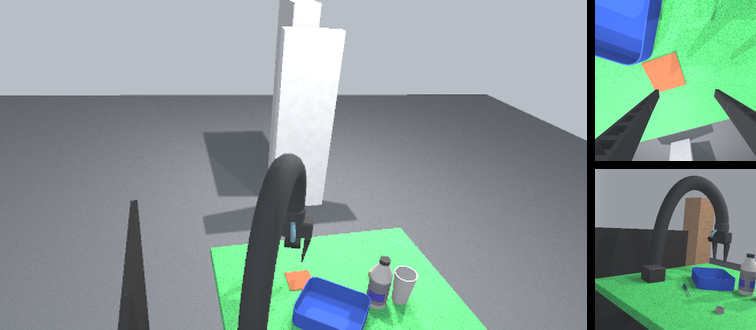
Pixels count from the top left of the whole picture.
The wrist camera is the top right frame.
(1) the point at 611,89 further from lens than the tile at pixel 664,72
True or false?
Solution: True.
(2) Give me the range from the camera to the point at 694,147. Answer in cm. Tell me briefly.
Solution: Maybe 166.3cm.
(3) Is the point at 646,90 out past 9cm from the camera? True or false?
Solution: True.
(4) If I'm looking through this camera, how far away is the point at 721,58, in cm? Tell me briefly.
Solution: Estimated at 16.3cm.
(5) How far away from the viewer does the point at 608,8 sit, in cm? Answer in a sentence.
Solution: I'd say 14.2cm.
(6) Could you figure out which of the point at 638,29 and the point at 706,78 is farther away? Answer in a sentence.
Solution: The point at 706,78 is more distant.
